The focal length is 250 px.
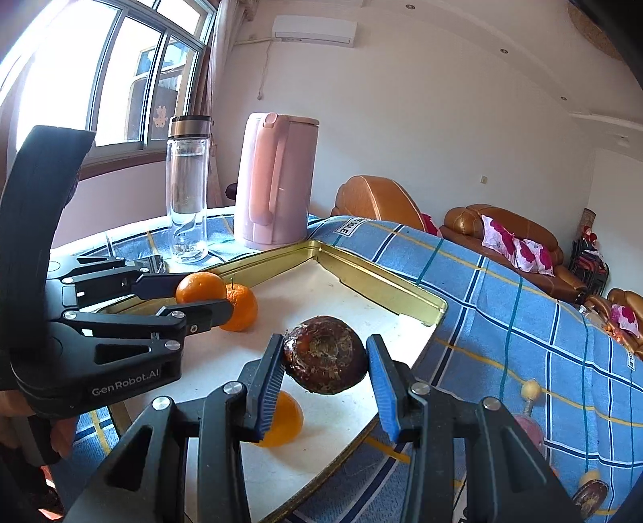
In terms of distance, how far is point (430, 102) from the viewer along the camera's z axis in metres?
1.86

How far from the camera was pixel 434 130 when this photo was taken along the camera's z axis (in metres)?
2.01

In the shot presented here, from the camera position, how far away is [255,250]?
39.3 centimetres

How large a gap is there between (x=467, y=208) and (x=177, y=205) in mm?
2750

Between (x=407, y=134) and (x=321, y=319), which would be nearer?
(x=321, y=319)

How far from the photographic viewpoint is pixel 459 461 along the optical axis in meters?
0.12

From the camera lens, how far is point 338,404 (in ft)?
0.55

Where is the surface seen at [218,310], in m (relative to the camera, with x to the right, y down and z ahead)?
(-0.067, 0.021, 0.145)

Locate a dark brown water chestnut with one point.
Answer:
(324, 359)

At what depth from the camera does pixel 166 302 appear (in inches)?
6.99

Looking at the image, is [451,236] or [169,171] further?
[451,236]

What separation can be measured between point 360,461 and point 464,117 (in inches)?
114.98

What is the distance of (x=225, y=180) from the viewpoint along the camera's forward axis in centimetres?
227.8

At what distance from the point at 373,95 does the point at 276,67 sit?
995 mm

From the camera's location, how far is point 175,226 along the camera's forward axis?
30.8 centimetres

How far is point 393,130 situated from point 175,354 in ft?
8.37

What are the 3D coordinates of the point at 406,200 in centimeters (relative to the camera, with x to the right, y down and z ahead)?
(44.9, -41.8, 124.7)

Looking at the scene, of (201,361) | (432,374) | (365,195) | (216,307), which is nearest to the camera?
(216,307)
